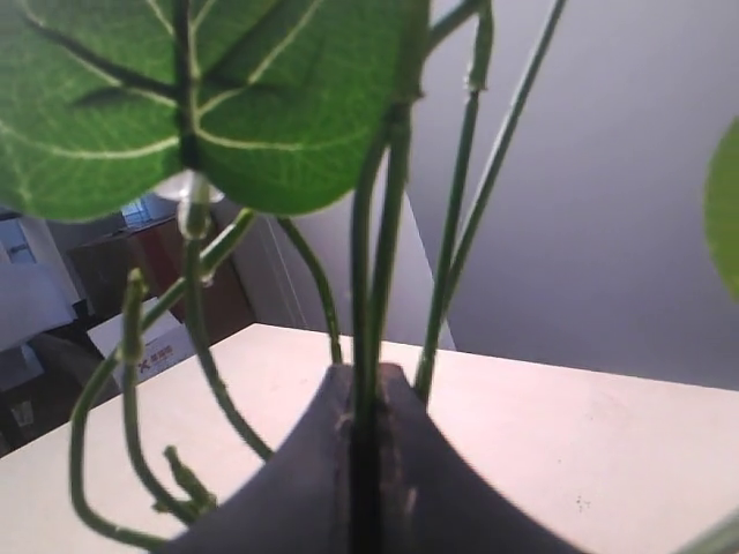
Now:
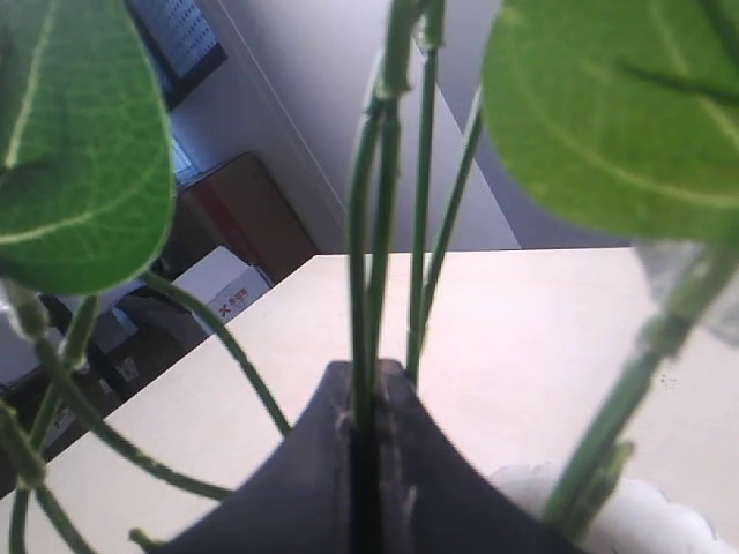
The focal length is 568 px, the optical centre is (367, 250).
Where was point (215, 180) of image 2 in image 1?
[165, 231]
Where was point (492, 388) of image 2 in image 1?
hidden
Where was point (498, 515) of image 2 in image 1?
on the gripper
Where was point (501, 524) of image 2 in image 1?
on the gripper
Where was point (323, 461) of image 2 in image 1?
on the gripper
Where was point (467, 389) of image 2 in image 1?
hidden
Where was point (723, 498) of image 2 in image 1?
out of view
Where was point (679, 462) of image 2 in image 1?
out of view
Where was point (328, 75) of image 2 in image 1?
hidden
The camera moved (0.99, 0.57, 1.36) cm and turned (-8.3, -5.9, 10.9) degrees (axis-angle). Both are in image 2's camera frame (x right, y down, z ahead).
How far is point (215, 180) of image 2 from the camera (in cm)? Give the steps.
Same point in image 1: (165, 231)
Lens distortion: small
Corrected for the turn = (165, 231) rotated by (8.3, 5.9, -10.9) degrees = (219, 183)
Parallax in x = 219 - 215 = 4 px, too small to triangulate
Estimated depth: about 178.0 cm
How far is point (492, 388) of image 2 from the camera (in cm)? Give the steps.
Same point in image 1: hidden, so can't triangulate
Estimated depth: about 33.1 cm
